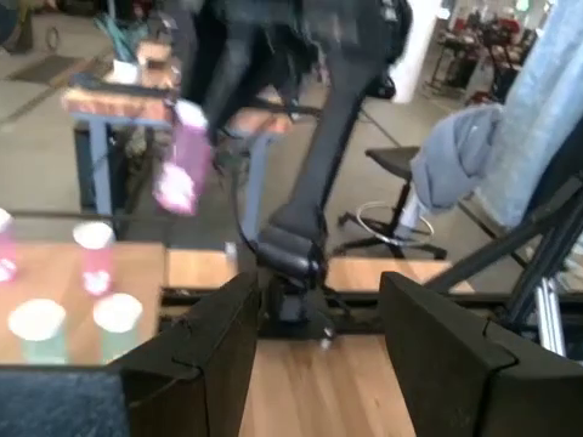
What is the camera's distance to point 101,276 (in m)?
0.347

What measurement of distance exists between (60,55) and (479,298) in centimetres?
567.6

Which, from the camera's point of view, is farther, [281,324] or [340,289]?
[340,289]

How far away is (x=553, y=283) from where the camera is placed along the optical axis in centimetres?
56.5

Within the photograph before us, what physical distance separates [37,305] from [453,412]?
0.865ft

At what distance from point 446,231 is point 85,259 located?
8.172 ft

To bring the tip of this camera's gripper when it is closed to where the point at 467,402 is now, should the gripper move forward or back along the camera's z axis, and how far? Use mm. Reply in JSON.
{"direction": "back", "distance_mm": 44}

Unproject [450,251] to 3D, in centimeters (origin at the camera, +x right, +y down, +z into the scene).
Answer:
(92.5, 19.6, 229.3)

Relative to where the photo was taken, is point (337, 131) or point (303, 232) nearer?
point (337, 131)

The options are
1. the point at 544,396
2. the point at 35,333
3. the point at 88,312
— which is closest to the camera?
the point at 544,396

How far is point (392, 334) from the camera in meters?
0.095

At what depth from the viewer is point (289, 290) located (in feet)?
1.675

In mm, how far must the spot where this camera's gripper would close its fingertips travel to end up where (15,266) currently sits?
360

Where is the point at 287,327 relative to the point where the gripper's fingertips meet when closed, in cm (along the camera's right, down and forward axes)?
(-1.5, 12.6, 41.7)

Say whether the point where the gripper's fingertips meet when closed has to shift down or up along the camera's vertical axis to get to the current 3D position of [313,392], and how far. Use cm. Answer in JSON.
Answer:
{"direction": "down", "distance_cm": 18.9}

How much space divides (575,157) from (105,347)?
10.362ft

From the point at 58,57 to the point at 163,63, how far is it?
3.841 metres

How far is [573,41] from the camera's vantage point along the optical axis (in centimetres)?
253.4

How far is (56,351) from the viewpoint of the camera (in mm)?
258

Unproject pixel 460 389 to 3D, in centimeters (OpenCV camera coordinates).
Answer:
(2.9, 2.9, 6.7)

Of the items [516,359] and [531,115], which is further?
[531,115]

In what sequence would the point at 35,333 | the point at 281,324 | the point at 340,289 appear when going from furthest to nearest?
the point at 340,289 > the point at 281,324 > the point at 35,333

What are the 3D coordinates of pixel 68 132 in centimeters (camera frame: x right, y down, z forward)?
(-175.4, -67.3, 307.6)

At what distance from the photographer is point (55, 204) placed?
2215 mm

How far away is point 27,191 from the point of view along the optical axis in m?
2.292

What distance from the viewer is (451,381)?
2.75 inches

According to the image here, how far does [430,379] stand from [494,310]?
63.2 cm
